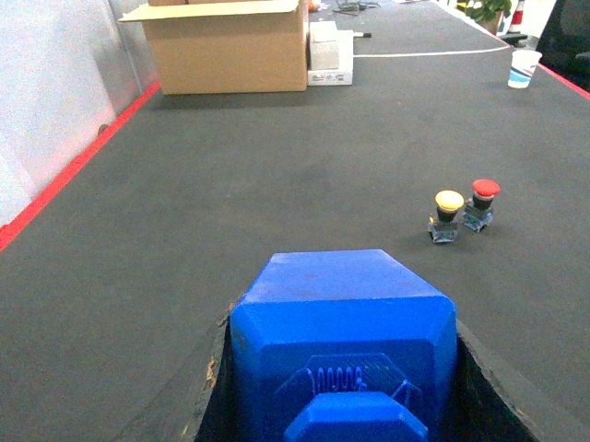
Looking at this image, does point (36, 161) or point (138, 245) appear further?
point (36, 161)

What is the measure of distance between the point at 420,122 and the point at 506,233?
450 millimetres

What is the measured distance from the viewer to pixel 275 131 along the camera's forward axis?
94.9 centimetres

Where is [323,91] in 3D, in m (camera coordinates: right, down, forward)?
(0.057, -0.426, 1.139)

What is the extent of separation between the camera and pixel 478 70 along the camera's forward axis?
4.029 ft

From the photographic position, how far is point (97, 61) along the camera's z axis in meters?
1.003

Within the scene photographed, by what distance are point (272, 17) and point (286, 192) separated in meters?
0.586

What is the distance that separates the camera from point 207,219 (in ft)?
2.223

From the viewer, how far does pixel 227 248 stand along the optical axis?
615mm

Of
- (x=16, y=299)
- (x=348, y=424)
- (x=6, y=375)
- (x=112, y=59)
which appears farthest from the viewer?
(x=112, y=59)

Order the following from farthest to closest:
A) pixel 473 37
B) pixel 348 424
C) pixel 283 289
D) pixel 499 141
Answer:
pixel 473 37 > pixel 499 141 > pixel 283 289 > pixel 348 424

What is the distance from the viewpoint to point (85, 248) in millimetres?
637

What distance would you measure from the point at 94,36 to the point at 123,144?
0.322m

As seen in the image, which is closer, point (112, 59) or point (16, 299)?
point (16, 299)

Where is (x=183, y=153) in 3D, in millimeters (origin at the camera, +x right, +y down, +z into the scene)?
(-287, -184, 888)

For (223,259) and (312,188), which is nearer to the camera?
(223,259)

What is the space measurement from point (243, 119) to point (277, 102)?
0.441ft

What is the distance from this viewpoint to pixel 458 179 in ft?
2.414

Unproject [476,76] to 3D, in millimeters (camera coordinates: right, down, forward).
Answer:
(546, -491, 1182)

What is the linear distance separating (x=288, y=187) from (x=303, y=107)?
1.346 feet

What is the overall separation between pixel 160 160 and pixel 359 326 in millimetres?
885

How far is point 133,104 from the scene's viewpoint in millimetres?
1150

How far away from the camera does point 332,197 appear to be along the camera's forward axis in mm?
709
